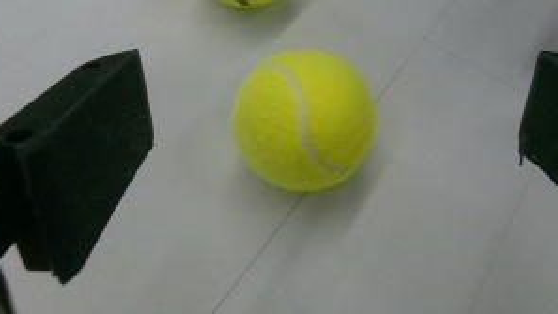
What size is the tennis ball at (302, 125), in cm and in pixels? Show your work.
Physical size ~ 6.2 cm
Edges: (293, 189), (313, 50)
Size in pixels = sqrt((313 - 293)**2 + (189 - 50)**2) = 140 px
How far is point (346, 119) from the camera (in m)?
0.169
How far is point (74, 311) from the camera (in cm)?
17.3
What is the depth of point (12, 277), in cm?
17.9
